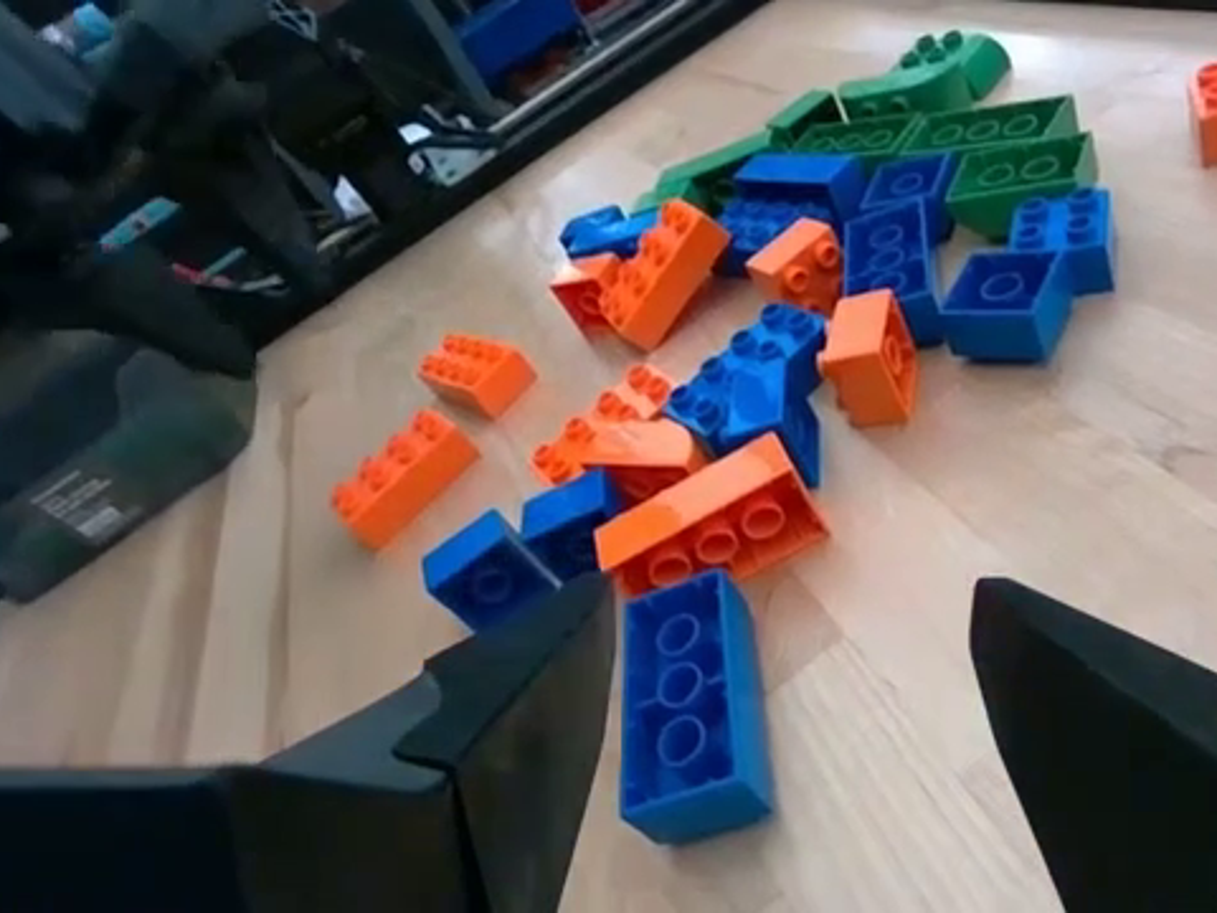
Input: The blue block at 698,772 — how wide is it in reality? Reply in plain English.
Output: Close to 36 millimetres.
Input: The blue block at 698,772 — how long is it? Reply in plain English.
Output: Roughly 68 millimetres.
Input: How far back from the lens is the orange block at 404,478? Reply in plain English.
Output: 367 millimetres or so.
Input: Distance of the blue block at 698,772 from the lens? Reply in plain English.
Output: Looks like 196 millimetres.
